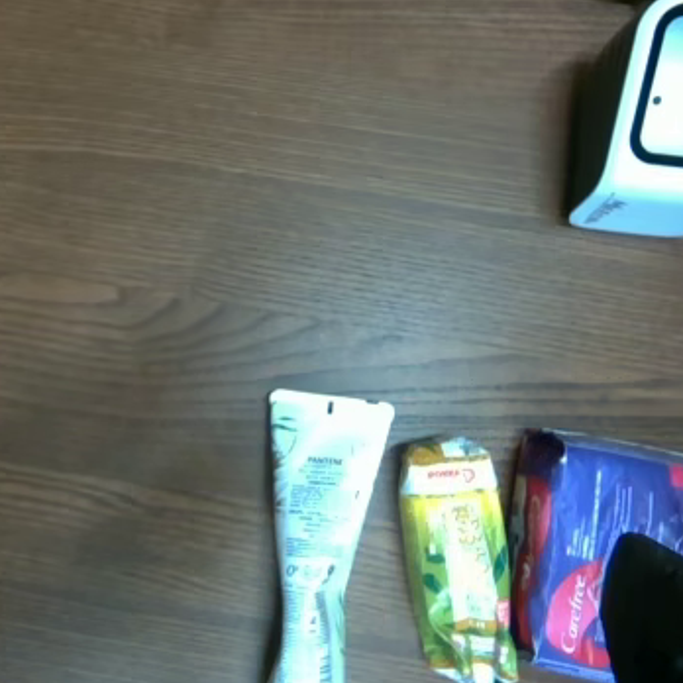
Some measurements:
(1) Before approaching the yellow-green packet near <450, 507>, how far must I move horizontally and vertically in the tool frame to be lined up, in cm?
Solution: The alignment correction needed for the yellow-green packet near <450, 507> in the end effector's frame is 10.9 centimetres right and 17.2 centimetres down.
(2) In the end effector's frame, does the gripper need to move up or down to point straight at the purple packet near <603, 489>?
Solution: For pointing at the purple packet near <603, 489>, the required vertical shift in the tool frame is down.
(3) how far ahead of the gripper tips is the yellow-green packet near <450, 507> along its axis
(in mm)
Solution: The axial distance from the jaws to the yellow-green packet near <450, 507> is 216 millimetres.
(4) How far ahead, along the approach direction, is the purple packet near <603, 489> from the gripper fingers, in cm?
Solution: Moving straight along its axis, the tool tip reaches the level of the purple packet near <603, 489> after 21.0 centimetres.
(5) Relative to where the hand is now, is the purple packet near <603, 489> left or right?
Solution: The side of the gripper that the purple packet near <603, 489> is on is the right.
